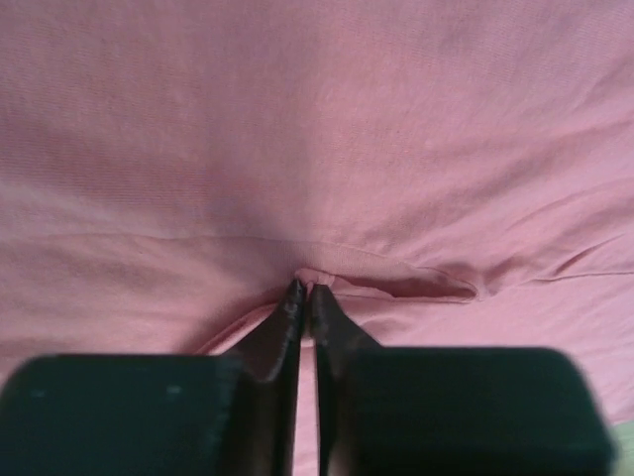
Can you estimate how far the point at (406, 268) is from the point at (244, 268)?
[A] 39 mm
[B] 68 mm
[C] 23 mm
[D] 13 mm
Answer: B
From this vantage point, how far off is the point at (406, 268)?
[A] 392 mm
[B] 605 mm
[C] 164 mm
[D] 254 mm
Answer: C
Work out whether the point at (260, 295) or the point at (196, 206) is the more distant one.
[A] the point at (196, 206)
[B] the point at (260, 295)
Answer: B
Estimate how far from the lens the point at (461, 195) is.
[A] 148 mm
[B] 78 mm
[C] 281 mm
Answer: A
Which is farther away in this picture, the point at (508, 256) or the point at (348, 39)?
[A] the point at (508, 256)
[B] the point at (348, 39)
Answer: A
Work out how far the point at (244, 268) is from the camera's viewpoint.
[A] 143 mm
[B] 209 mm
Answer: A
